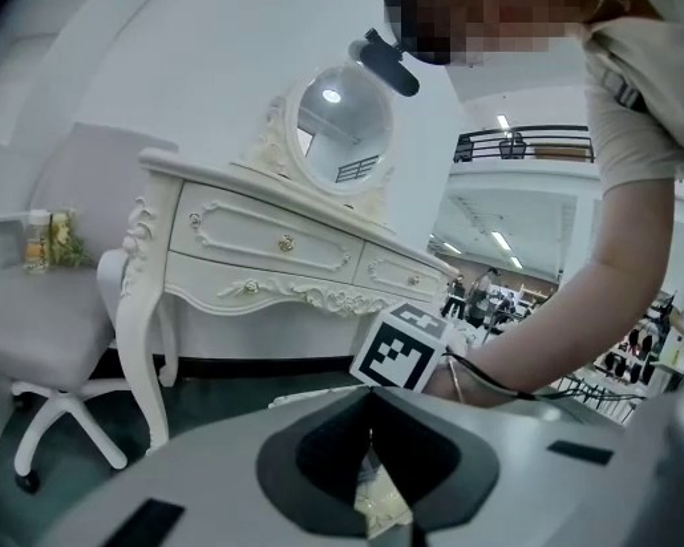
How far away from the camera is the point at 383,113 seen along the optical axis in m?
0.853

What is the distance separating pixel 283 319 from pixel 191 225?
654 mm

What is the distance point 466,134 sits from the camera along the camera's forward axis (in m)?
3.011

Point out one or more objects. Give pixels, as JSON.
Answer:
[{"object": "white office chair", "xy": [35, 332]}, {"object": "oval mirror", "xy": [339, 120]}]

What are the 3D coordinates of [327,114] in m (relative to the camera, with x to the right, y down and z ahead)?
(-0.076, -0.689, 0.753)

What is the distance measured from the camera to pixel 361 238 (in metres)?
0.492

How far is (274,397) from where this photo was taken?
0.776 meters

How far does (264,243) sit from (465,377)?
362 mm

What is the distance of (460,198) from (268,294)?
4.337 metres

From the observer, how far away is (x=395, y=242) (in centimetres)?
52.7

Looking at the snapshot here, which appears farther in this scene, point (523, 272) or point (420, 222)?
point (523, 272)

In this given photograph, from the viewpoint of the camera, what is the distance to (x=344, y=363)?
112.0 centimetres

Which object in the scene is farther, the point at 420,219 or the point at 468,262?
the point at 468,262

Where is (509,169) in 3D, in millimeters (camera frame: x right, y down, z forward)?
(2311, -1529, 2109)

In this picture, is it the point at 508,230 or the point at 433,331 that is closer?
the point at 433,331

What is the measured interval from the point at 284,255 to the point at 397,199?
0.813 m

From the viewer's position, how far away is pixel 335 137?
80.2 centimetres

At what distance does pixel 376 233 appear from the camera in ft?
1.619
